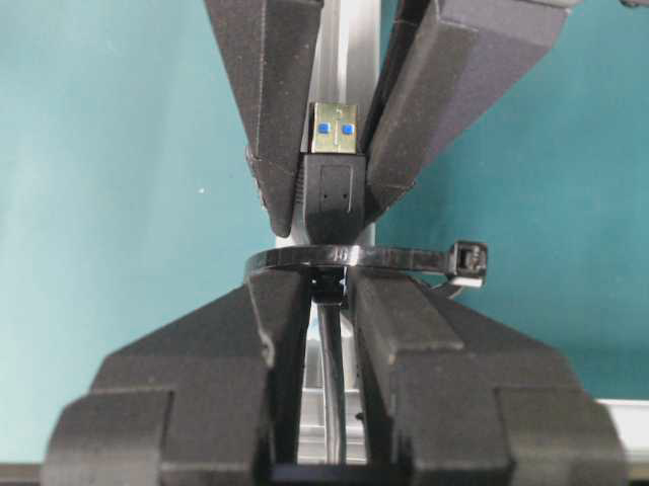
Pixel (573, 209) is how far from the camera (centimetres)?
22.4 centimeters
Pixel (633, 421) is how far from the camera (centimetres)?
18.5 centimeters
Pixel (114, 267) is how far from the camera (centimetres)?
22.2 centimeters
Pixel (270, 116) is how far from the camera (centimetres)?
12.5 centimeters
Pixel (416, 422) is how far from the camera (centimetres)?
7.1 centimeters
